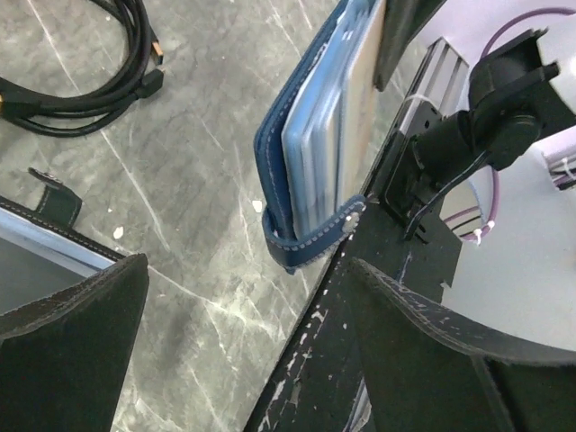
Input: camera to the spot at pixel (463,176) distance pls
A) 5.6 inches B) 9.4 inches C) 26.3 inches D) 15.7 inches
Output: D
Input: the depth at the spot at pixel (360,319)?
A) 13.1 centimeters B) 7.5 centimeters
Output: A
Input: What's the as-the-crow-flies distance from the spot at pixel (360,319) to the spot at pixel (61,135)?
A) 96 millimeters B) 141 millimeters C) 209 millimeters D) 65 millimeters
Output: C
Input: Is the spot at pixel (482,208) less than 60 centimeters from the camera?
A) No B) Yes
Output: B
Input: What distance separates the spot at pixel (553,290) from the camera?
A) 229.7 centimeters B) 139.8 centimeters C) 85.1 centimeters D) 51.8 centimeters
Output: D
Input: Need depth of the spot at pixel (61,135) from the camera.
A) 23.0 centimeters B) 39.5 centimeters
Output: A
